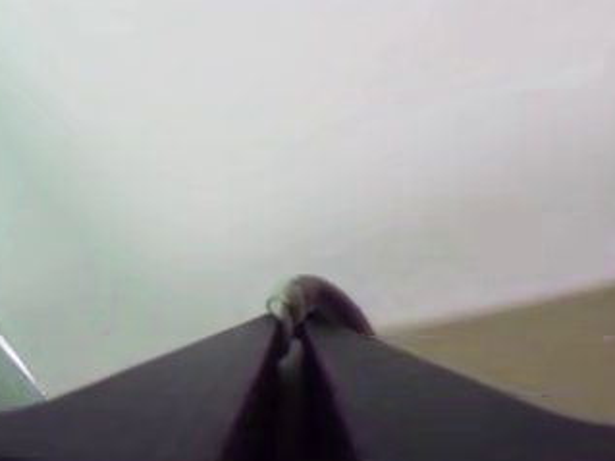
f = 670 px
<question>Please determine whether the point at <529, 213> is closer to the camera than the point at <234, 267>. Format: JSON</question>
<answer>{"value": true}</answer>
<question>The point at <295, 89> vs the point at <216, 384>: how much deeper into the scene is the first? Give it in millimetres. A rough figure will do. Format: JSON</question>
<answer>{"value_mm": 573}</answer>
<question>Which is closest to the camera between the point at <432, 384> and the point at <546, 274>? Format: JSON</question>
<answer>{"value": "point at <432, 384>"}</answer>
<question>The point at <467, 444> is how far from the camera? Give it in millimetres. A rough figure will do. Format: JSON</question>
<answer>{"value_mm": 49}</answer>
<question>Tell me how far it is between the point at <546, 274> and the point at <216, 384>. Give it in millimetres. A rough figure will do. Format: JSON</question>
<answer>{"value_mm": 645}</answer>
